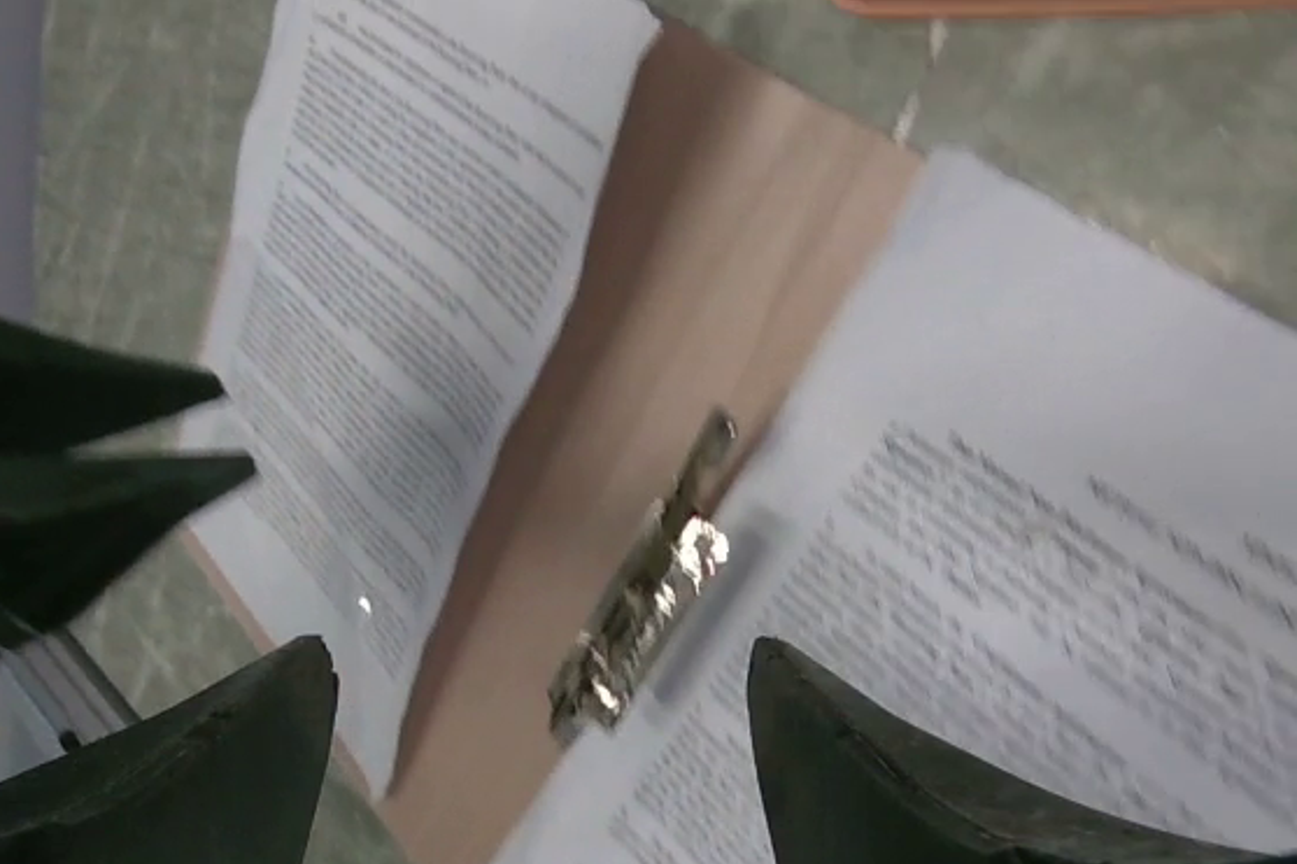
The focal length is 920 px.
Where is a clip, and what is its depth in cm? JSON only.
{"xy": [646, 602], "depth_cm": 27.1}
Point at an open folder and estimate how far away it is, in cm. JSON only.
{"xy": [739, 248], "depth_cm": 23.9}
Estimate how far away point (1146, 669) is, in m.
0.19
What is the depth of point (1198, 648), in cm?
18.3
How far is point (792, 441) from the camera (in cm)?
23.6
